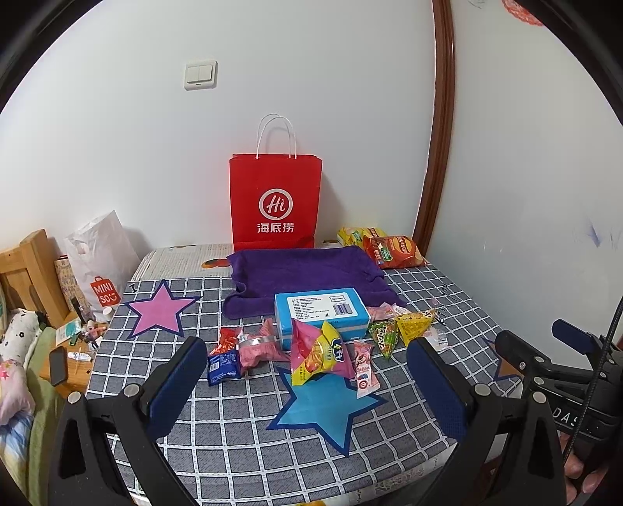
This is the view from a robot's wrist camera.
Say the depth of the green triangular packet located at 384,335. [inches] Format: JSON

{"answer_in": 15.4}

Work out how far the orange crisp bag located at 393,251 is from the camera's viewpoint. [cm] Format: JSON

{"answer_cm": 64.9}

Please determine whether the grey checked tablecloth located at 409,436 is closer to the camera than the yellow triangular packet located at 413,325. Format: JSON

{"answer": true}

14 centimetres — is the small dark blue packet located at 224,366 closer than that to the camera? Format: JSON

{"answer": false}

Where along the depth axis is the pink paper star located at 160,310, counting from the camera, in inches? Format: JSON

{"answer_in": 16.9}

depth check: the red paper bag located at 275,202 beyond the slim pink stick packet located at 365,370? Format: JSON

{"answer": true}

